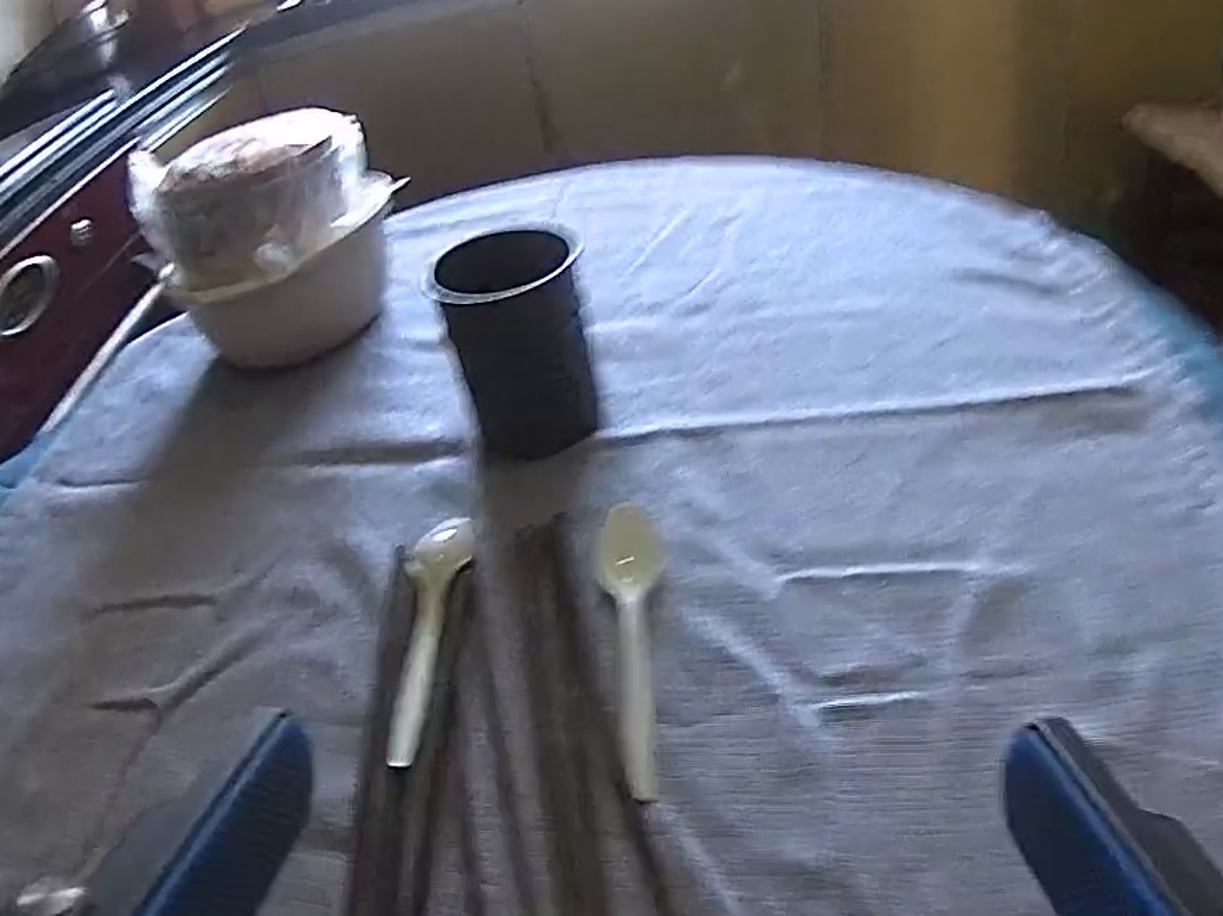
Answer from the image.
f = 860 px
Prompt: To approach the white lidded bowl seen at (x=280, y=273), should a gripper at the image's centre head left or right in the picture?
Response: Left

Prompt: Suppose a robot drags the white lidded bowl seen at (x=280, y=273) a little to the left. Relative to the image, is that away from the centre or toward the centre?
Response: Away from the centre

